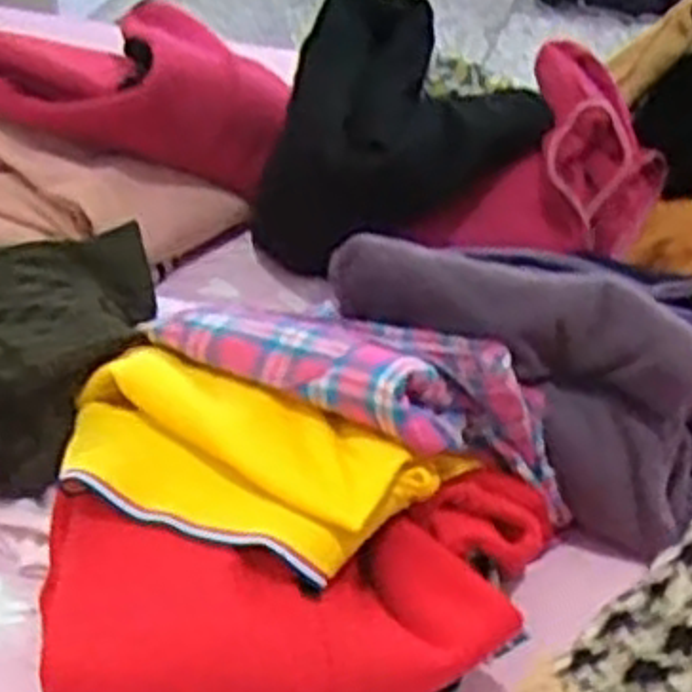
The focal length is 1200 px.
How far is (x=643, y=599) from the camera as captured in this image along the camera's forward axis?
13.68 inches

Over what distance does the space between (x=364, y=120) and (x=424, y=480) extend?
0.28 m

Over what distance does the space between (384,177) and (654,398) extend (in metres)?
0.23

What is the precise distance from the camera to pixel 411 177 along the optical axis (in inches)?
30.13

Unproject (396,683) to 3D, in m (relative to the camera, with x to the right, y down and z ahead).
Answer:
(0.023, 0.151, 0.534)

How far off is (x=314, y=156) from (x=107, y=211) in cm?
14.7

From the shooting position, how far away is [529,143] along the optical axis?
0.80 meters

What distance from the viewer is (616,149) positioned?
770mm

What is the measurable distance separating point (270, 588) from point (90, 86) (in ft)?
1.53

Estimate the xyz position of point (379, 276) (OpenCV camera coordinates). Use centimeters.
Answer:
(1.7, -3.5, 61.6)

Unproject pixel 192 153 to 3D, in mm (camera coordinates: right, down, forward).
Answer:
(-105, -132, 831)

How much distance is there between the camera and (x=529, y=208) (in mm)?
822

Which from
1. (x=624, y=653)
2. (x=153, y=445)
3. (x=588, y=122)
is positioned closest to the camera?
(x=624, y=653)

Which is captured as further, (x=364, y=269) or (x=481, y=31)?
(x=481, y=31)

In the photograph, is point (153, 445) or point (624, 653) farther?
point (153, 445)

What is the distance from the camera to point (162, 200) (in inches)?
33.09

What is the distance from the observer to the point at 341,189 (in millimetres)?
760

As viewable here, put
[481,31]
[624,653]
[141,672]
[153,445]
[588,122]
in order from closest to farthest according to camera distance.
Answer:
1. [624,653]
2. [141,672]
3. [153,445]
4. [588,122]
5. [481,31]

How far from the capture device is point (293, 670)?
528mm

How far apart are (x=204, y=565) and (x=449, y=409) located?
0.15m

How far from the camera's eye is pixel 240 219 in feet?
2.91

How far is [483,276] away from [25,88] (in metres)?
0.40

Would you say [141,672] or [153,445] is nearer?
[141,672]
